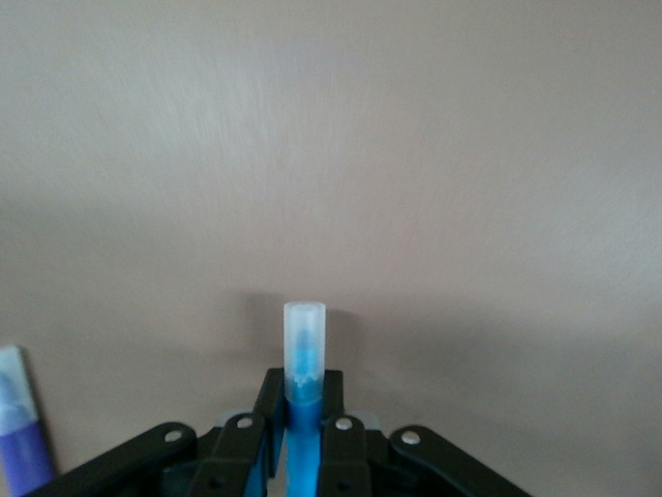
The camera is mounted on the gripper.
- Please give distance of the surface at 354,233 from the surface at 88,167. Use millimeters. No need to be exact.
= 123
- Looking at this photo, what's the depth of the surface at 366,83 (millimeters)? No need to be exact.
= 175
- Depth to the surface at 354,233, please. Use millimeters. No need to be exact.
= 178
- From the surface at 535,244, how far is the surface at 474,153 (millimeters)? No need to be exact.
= 49
